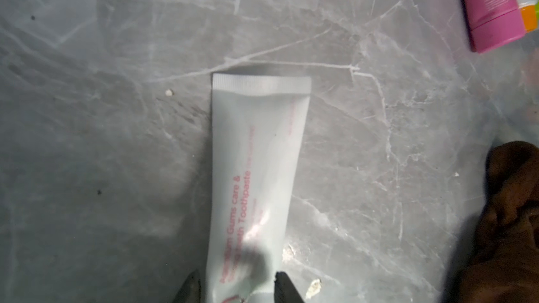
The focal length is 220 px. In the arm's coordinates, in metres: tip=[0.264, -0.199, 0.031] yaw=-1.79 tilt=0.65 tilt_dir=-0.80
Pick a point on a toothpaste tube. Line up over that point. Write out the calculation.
Toothpaste tube: pixel (256, 154)
Where the gripper would land: (240, 278)
Error right in the image ≈ 0.009 m
Error up in the image ≈ 0.053 m
Image right, in the arm's axes = (cos(yaw), sin(yaw)) = (cos(-1.79), sin(-1.79)) = (-0.217, -0.976)
Image up, in the arm's axes = (-sin(yaw), cos(yaw)) = (0.976, -0.217)
Move = error right × image right + error up × image up = 0.009 × (-0.217, -0.976) + 0.053 × (0.976, -0.217) = (0.050, -0.020) m
Target = tip + move = (0.264, -0.199) + (0.050, -0.020) = (0.314, -0.219) m
Length of the move = √(0.050² + (-0.020)²) = 0.054 m
Lined up before the move (within 0.02 m)? 0.054 ≥ 0.02, so no
